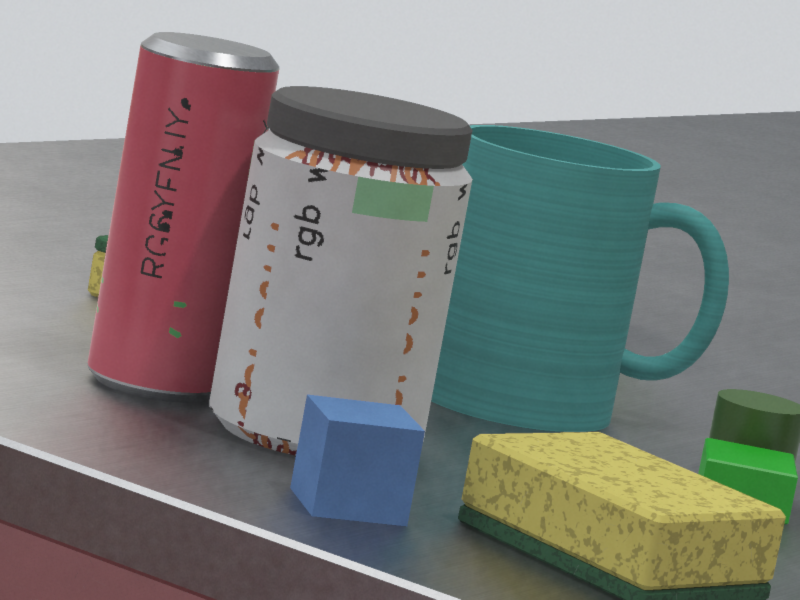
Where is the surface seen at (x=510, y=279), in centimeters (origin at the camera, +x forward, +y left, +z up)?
(132.4, -4.4, 0.8)

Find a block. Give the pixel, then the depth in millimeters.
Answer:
[752, 472], 1249 millimeters

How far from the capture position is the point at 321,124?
3.932 ft

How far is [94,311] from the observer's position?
1403mm

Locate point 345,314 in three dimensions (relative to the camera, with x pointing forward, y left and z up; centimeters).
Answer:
(120.4, 2.0, -0.5)

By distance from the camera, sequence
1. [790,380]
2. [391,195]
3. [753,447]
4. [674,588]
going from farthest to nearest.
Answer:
[790,380] → [753,447] → [391,195] → [674,588]

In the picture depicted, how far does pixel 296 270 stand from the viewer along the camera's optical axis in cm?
120.5

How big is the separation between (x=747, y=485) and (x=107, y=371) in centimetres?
24.5

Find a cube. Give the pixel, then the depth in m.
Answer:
[357,460], 1.141 m

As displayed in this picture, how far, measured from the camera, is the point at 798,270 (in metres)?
1.837

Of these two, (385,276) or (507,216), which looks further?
(507,216)

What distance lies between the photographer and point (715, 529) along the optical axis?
1.113 m

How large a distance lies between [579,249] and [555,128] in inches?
36.08

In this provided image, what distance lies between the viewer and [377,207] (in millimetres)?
1197

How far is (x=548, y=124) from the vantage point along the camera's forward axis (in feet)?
7.368

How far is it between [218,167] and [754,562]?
0.855ft

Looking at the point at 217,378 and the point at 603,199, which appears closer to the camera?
the point at 217,378

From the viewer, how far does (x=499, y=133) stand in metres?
1.381

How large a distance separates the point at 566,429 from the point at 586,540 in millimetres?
221
